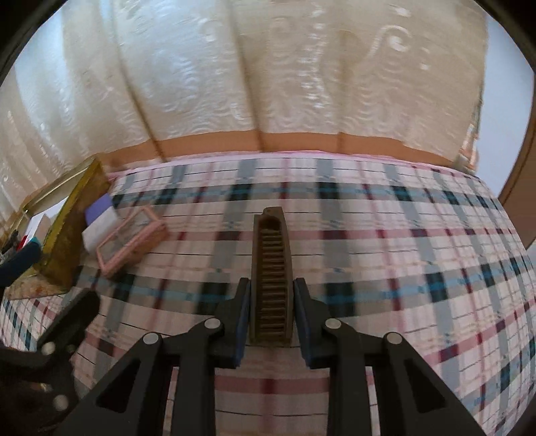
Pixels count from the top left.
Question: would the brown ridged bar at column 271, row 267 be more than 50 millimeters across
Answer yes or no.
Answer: no

